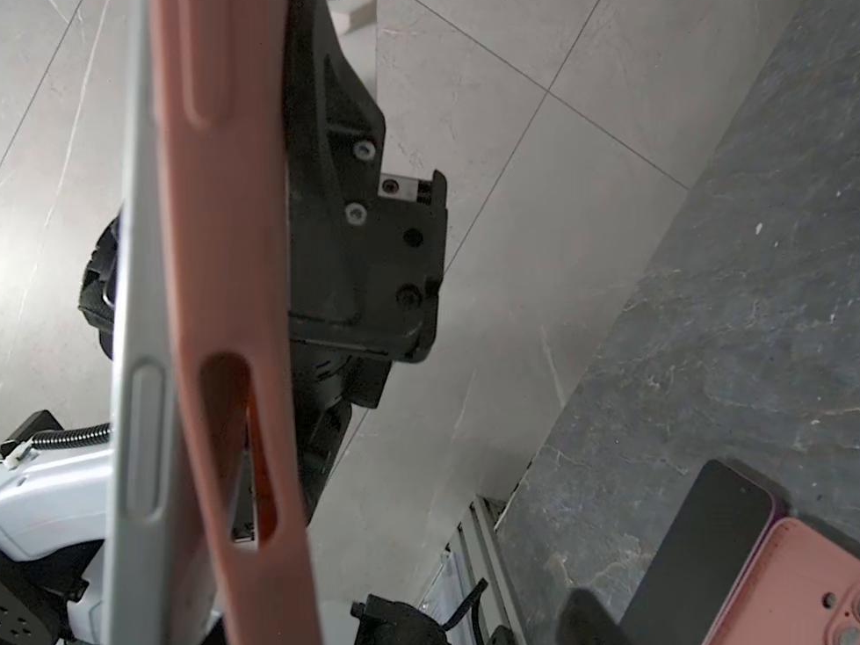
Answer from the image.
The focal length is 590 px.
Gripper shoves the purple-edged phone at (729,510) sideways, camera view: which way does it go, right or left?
Right

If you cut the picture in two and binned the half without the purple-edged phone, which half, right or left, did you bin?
Left

